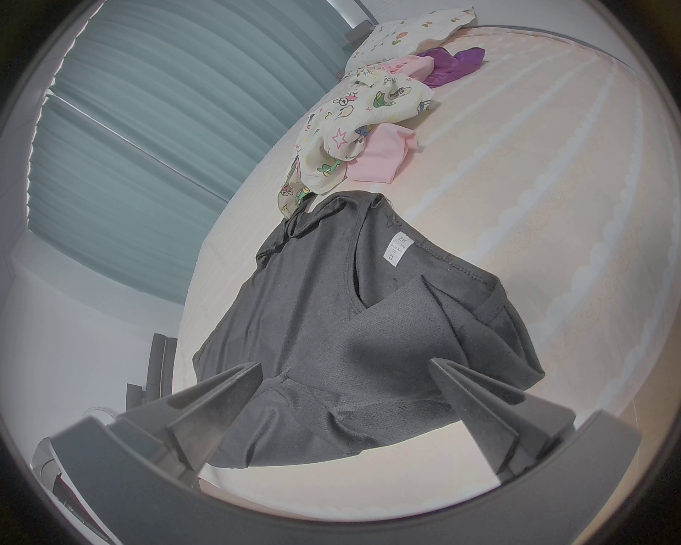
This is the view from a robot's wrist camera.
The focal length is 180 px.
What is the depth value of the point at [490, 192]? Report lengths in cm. 13.4
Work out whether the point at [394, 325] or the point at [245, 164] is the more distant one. point at [245, 164]
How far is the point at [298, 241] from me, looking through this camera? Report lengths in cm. 27.4
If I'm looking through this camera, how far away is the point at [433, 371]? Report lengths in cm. 8.4
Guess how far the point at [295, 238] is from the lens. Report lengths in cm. 28.5
